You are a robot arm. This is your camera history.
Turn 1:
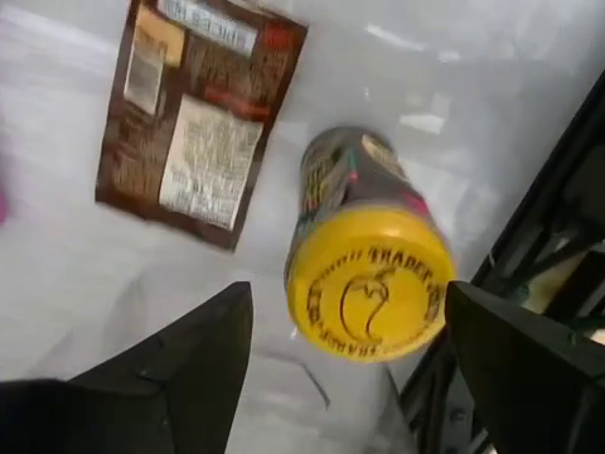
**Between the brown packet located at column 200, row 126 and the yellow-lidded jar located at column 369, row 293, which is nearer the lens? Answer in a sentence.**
Looking at the yellow-lidded jar located at column 369, row 293 and the brown packet located at column 200, row 126, what sits nearer the lens is the yellow-lidded jar.

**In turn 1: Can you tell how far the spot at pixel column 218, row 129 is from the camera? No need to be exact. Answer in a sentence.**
The camera depth at the spot at pixel column 218, row 129 is 0.19 metres.

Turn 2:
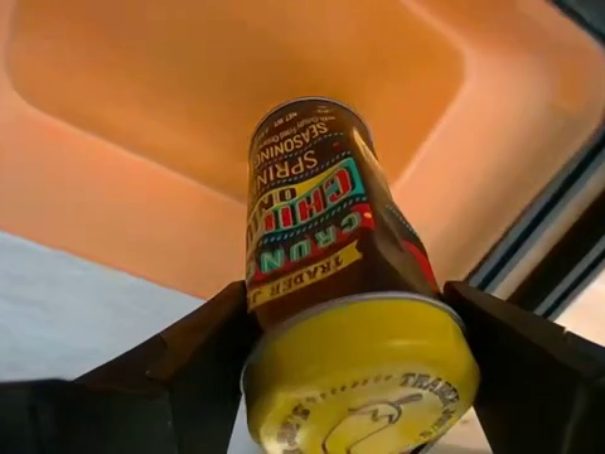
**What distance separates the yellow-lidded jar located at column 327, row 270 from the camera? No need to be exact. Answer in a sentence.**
The estimated depth of the yellow-lidded jar located at column 327, row 270 from the camera is 0.09 metres.

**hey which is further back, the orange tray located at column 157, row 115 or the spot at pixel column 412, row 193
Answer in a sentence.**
Between the spot at pixel column 412, row 193 and the orange tray located at column 157, row 115, the one that lies farther from the camera is the spot at pixel column 412, row 193.

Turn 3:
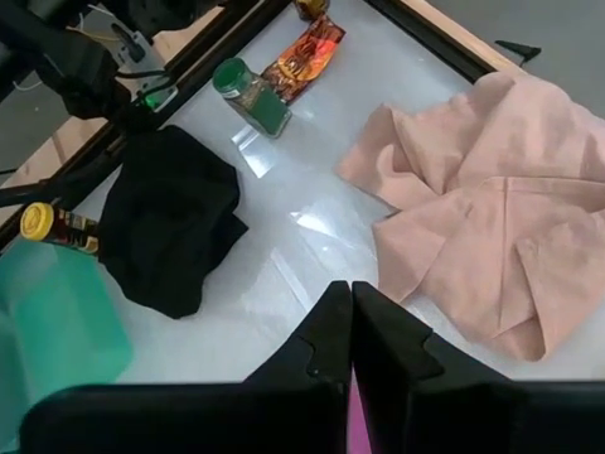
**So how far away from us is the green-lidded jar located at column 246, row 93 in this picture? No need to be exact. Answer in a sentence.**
From where the picture was taken, the green-lidded jar located at column 246, row 93 is about 0.46 metres away.

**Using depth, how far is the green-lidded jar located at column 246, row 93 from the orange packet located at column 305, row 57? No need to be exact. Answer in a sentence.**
The Euclidean distance from the green-lidded jar located at column 246, row 93 to the orange packet located at column 305, row 57 measures 0.13 metres.

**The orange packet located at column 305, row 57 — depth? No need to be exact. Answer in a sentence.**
The depth of the orange packet located at column 305, row 57 is 0.55 metres.

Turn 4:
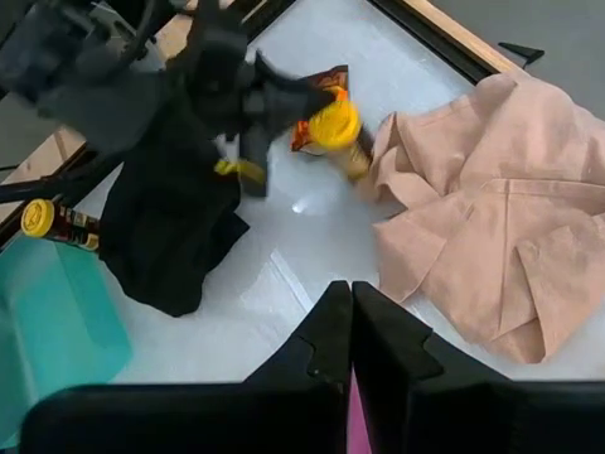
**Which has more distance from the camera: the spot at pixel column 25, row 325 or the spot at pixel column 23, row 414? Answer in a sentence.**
Of the spot at pixel column 23, row 414 and the spot at pixel column 25, row 325, the one with the larger depth is the spot at pixel column 25, row 325.

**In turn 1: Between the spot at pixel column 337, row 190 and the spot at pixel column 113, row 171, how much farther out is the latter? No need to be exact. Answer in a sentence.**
Along the optical axis, the spot at pixel column 113, row 171 is offset behind the spot at pixel column 337, row 190 by 0.08 metres.

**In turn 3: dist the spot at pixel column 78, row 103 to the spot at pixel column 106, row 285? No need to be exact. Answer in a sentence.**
In the real scene, the spot at pixel column 78, row 103 and the spot at pixel column 106, row 285 are separated by 0.25 metres, point to point.

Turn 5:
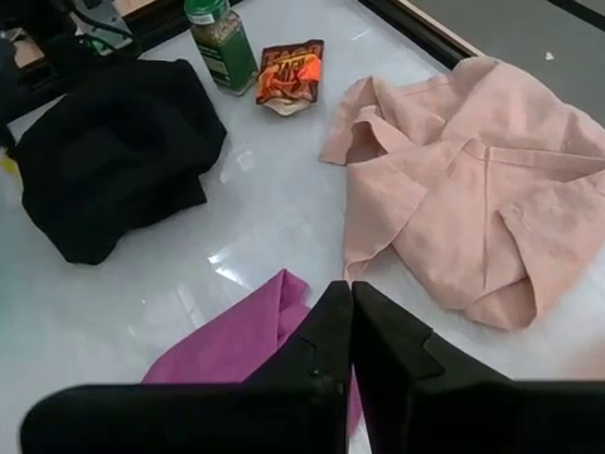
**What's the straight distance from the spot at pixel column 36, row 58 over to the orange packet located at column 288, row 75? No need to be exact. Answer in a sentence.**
The direct distance between the spot at pixel column 36, row 58 and the orange packet located at column 288, row 75 works out to 0.38 metres.

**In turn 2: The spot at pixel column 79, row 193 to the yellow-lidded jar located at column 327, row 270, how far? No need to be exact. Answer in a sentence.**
Going straight from the spot at pixel column 79, row 193 to the yellow-lidded jar located at column 327, row 270 covers 0.15 metres.

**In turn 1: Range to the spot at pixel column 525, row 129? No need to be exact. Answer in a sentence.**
Measured from the camera, the spot at pixel column 525, row 129 is 0.20 metres away.

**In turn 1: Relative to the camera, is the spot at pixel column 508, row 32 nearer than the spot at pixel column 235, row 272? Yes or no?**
yes

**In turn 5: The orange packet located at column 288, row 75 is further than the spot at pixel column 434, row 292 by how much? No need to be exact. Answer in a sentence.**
The range offset of the orange packet located at column 288, row 75 beyond the spot at pixel column 434, row 292 is 0.15 metres.

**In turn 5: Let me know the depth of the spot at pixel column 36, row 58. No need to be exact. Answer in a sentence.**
The depth of the spot at pixel column 36, row 58 is 0.59 metres.

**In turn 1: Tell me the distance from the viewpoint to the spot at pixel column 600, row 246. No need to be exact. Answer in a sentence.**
Along the camera's viewing axis, the spot at pixel column 600, row 246 is 0.21 metres out.

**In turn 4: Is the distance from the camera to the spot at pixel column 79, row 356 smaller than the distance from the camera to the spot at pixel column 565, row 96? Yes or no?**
no

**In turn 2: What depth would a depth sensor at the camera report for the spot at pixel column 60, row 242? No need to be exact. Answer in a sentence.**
Relative to the camera, the spot at pixel column 60, row 242 sits at a depth of 0.19 metres.

